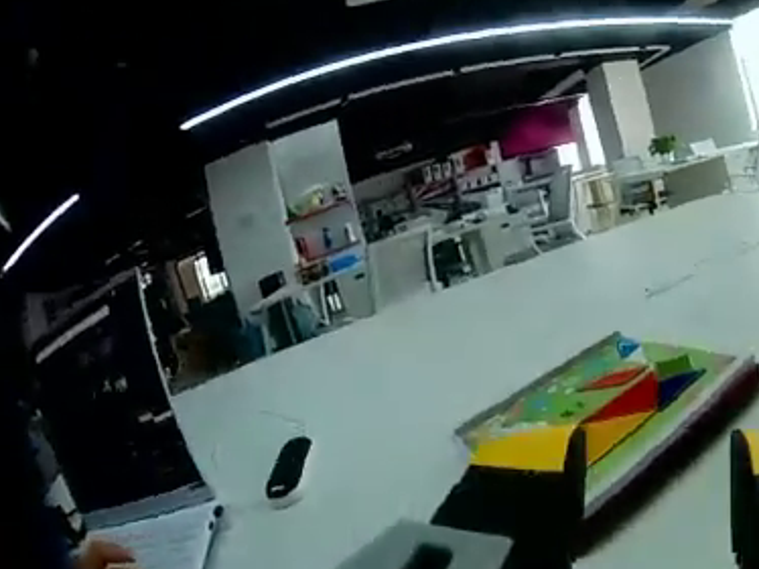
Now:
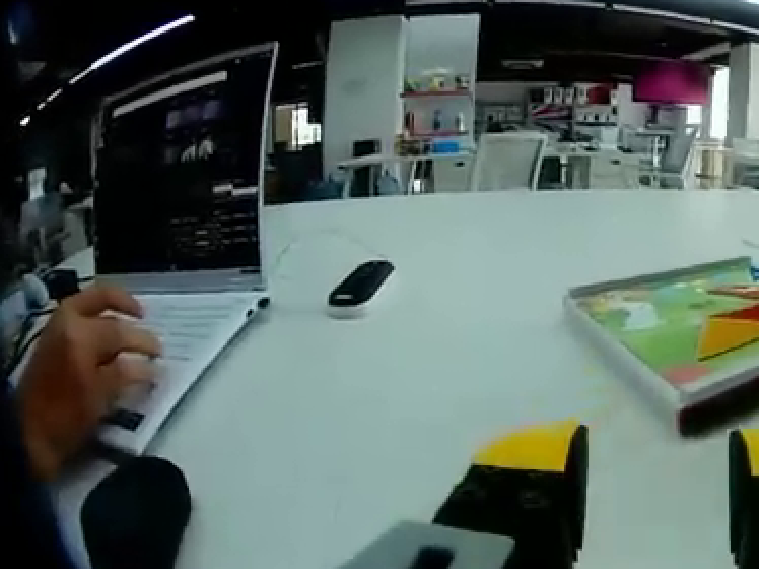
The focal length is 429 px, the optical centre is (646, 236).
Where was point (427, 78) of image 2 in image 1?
[305, 198]
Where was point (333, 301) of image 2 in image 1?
[271, 494]
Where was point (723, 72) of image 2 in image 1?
[584, 100]
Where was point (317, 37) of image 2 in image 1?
[196, 183]
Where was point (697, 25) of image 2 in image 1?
[546, 62]
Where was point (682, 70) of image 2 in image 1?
[541, 114]
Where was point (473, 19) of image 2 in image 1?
[332, 125]
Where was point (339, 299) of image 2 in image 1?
[275, 492]
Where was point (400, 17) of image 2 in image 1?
[265, 142]
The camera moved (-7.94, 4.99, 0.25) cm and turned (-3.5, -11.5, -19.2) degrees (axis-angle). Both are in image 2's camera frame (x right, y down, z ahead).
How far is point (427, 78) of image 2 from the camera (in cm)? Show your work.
Match in image 1: (305, 198)
Lens distortion: too large to triangulate
Estimated depth ≈ 340.4 cm
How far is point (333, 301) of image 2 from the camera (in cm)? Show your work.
Match in image 1: (271, 494)
Lens distortion: too large to triangulate
Estimated depth ≈ 31.6 cm
